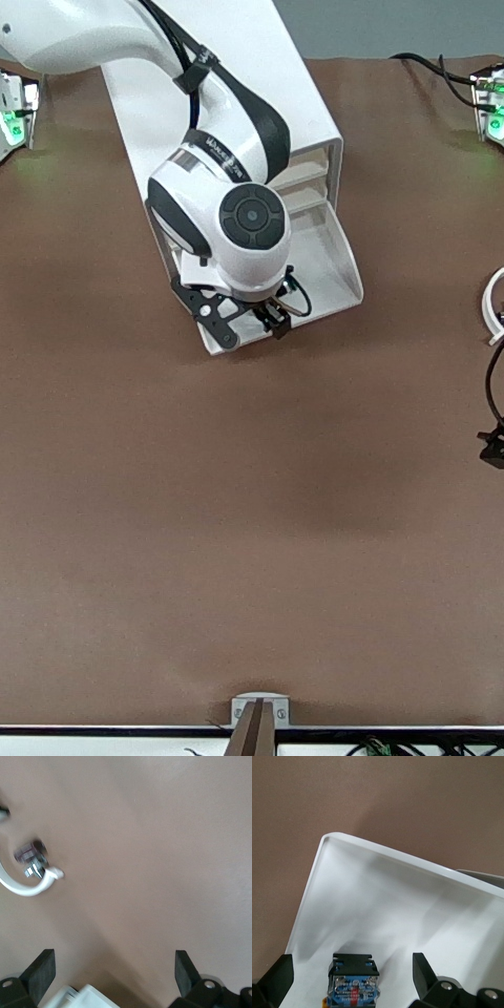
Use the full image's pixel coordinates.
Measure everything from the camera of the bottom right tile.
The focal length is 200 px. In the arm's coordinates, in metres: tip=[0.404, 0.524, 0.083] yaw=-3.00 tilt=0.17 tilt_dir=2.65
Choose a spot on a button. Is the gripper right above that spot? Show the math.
Button: at (355, 982)
Going straight down, the gripper lands at: (352, 956)
Offset right in the image ≈ 0.000 m
Offset up in the image ≈ -0.003 m
Image right, in the arm's axes = (cos(yaw), sin(yaw)) = (cos(-3.00), sin(-3.00)) = (-0.990, -0.141)
Image up, in the arm's axes = (-sin(yaw), cos(yaw)) = (0.141, -0.990)
Move = offset right * image right + offset up * image up = 0.000 * (-0.990, -0.141) + (-0.003) * (0.141, -0.990) = (0.000, 0.003) m
Goal = tip + move = (0.404, 0.524) + (0.000, 0.003) = (0.404, 0.527) m
Length of the move = sqrt(0.000^2 + 0.003^2) = 0.003 m
Lined up (within 0.02 m)? 0.003 < 0.02, so yes
